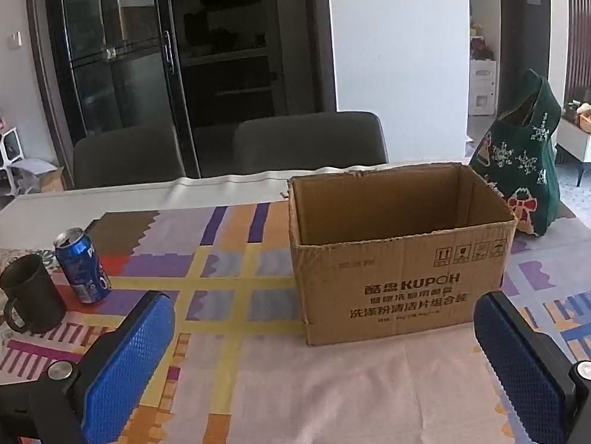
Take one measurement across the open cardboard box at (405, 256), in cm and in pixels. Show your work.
Physical span ≈ 20.6 cm
Edges: (396, 167), (413, 332)
Apparent span = √((413 − 396)² + (332 − 167)²) = 166 px
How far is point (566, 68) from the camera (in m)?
2.101
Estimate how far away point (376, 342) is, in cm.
39.7
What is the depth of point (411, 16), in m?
1.368
